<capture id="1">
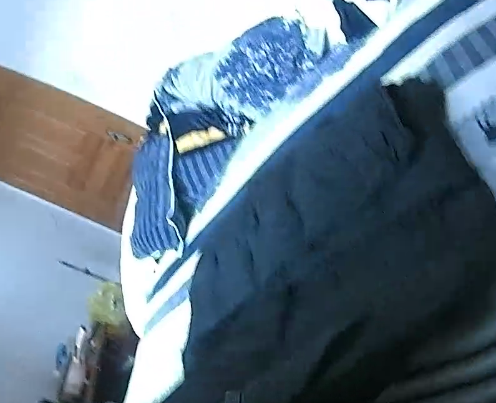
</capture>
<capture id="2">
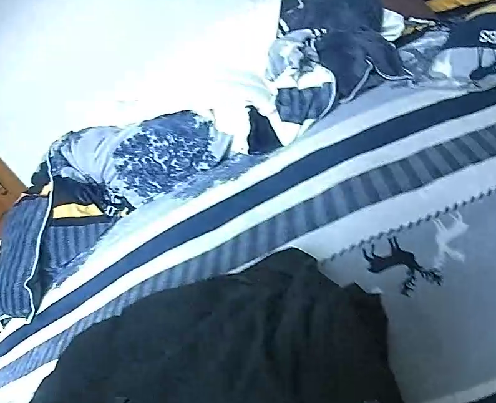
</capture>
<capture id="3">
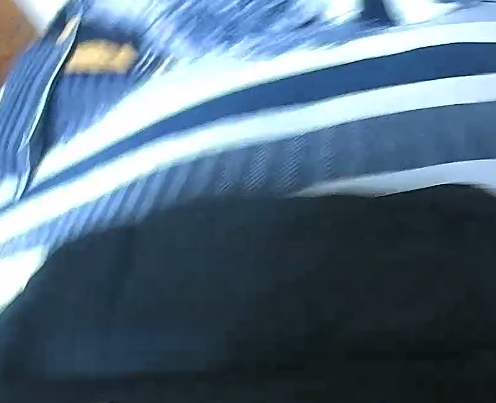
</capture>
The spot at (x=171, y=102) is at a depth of 0.67 m.
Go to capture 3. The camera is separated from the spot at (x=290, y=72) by 0.56 m.
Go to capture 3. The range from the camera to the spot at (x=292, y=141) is 0.42 m.
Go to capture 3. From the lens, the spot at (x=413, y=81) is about 0.42 m away.
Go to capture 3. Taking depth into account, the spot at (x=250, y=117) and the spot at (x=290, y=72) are 0.12 m apart.
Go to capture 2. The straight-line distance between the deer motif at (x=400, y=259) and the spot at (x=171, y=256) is 0.46 m.
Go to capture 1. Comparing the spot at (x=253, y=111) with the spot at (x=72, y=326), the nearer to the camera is the spot at (x=253, y=111).
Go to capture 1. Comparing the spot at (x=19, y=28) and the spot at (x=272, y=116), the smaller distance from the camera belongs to the spot at (x=272, y=116).
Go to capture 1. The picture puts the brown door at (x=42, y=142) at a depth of 2.45 m.
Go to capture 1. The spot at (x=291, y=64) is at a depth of 0.95 m.
